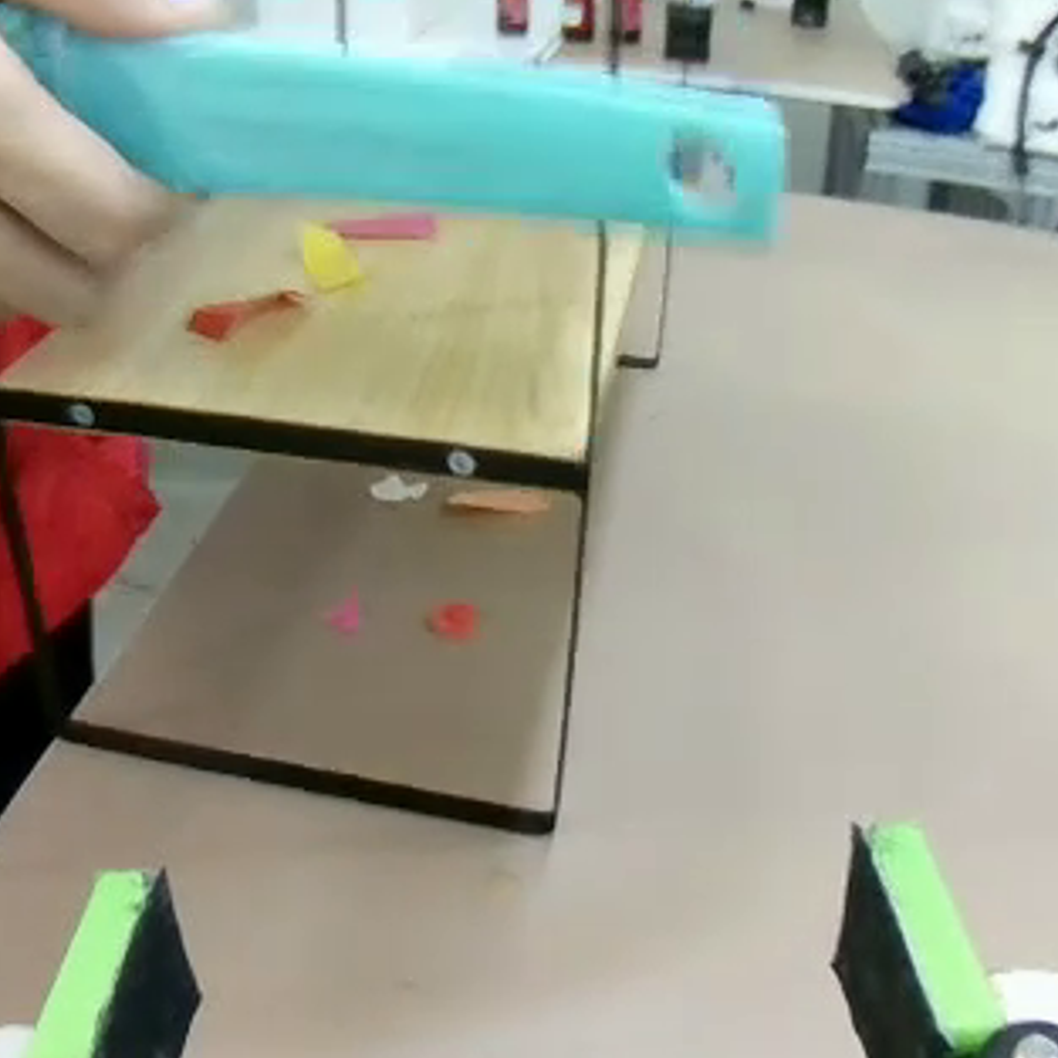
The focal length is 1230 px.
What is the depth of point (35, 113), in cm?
20.4
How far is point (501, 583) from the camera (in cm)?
57.5
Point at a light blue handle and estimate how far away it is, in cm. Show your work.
Pixel: (221, 116)
Edges: (377, 200), (393, 59)
Size in pixels = sqrt((393 - 377)**2 + (200 - 59)**2) = 142 px
True size ~ 2.7 cm
Depth = focal length * true size / size in pixels = 1230 * 2.7 / 142 = 23.4 cm
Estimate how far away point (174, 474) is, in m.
2.185
